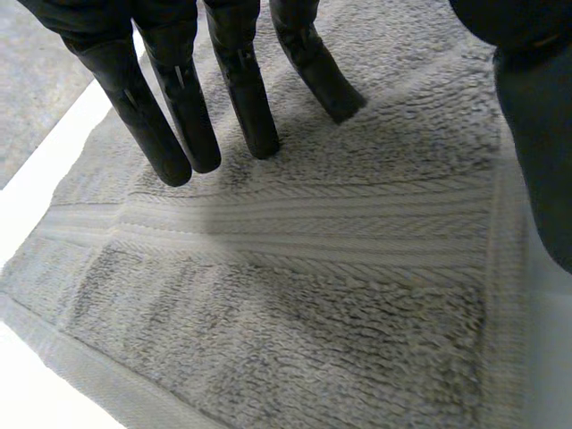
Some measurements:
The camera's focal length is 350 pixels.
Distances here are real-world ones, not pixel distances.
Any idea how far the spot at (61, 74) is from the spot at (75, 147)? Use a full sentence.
The spot at (75, 147) lies at a distance from the spot at (61, 74) of about 215 mm.
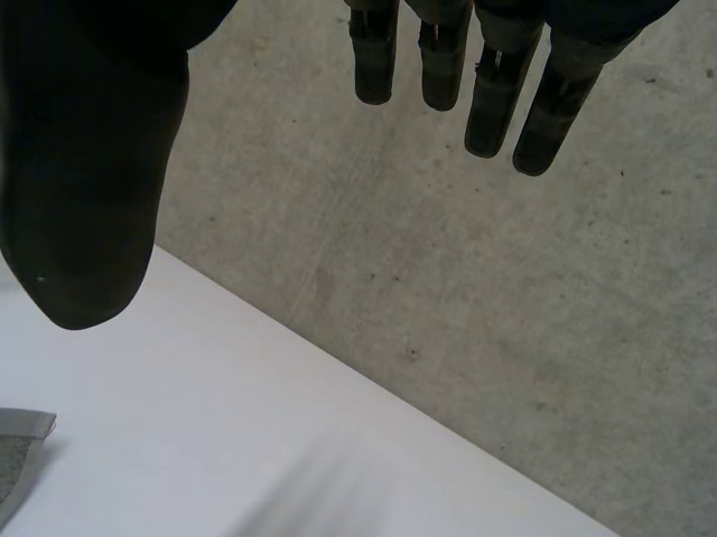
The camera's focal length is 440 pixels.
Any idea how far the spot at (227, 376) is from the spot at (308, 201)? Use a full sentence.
The spot at (308, 201) lies at a distance from the spot at (227, 376) of about 311 mm.
